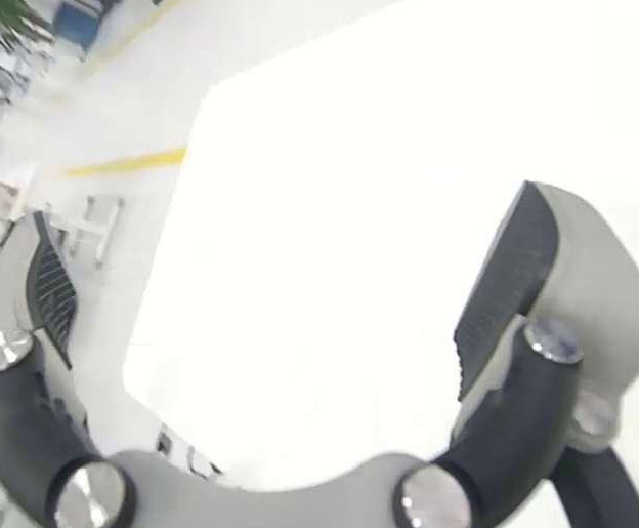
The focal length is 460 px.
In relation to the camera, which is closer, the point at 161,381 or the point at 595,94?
the point at 595,94

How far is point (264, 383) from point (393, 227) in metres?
0.243

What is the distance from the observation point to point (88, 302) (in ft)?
9.853

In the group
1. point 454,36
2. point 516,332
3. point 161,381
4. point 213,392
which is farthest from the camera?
point 161,381

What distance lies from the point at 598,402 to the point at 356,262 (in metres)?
0.417

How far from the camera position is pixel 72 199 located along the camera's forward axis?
13.000 feet

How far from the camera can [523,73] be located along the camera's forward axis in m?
0.405

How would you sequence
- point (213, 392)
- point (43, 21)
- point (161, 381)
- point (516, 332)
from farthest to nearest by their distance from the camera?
point (43, 21) → point (161, 381) → point (213, 392) → point (516, 332)

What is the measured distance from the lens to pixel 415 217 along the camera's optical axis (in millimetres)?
460

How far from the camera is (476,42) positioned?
1.458ft

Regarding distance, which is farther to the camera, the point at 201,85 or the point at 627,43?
the point at 201,85

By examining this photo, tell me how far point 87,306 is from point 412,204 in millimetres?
3056

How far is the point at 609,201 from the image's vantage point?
345 mm

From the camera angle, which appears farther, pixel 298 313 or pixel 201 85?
pixel 201 85

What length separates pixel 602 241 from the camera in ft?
0.304

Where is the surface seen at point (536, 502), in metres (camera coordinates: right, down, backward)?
(0.138, 0.150, -0.353)

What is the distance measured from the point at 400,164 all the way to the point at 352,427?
26.2cm

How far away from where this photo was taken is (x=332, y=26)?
177.0 cm

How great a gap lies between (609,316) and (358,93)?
0.514 metres

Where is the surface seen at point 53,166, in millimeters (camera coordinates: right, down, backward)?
(-3085, -1130, -4845)

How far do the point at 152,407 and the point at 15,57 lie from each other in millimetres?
6823

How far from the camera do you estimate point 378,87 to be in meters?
0.530

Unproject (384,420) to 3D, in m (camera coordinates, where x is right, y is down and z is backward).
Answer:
(0.054, 0.132, -0.445)
